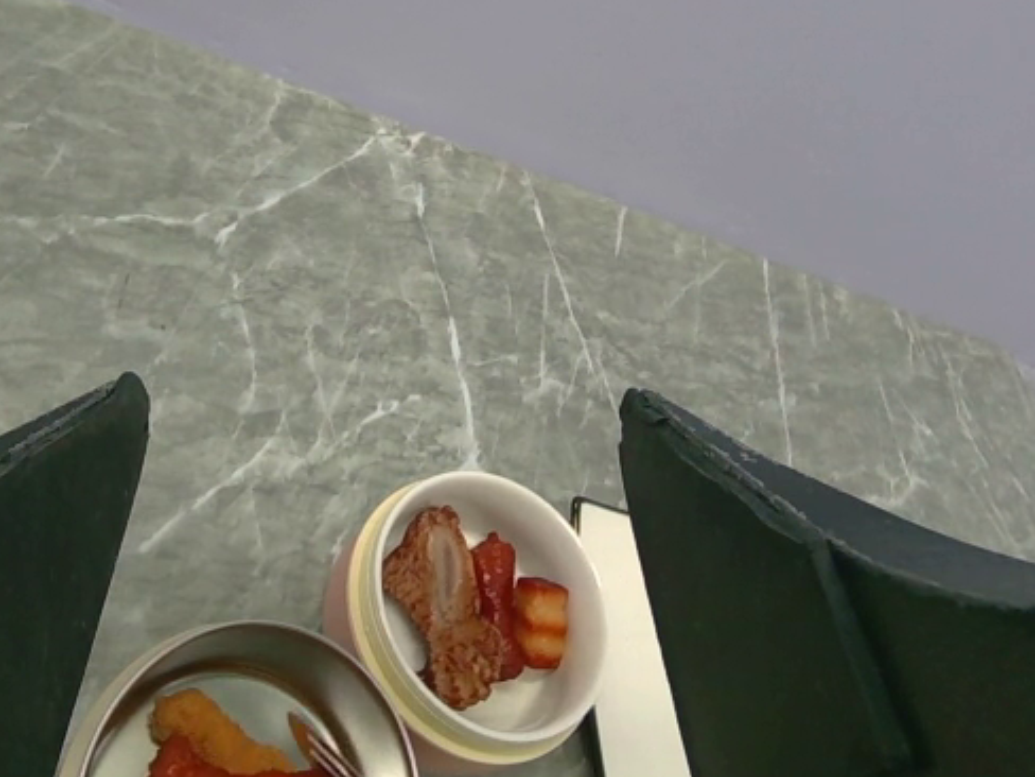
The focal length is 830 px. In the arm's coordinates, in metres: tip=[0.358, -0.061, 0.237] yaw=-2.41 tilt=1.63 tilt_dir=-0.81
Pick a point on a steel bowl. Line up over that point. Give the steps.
Steel bowl: pixel (261, 669)
Spot straight below the gripper: (134, 721)
Offset right in the image ≈ 0.040 m
Offset up in the image ≈ 0.022 m
Image right, in the arm's axes = (cos(yaw), sin(yaw)) = (cos(-2.41), sin(-2.41)) = (-0.744, -0.668)
Image up, in the arm's axes = (-sin(yaw), cos(yaw)) = (0.668, -0.744)
Move = offset right × image right + offset up × image up = 0.040 × (-0.744, -0.668) + 0.022 × (0.668, -0.744) = (-0.015, -0.043) m
New position = tip + move = (0.358, -0.061) + (-0.015, -0.043) = (0.343, -0.104) m
Distance to move = √((-0.015)² + (-0.043)²) = 0.046 m
Lined up already (within 0.02 m)? 0.046 ≥ 0.02, so no
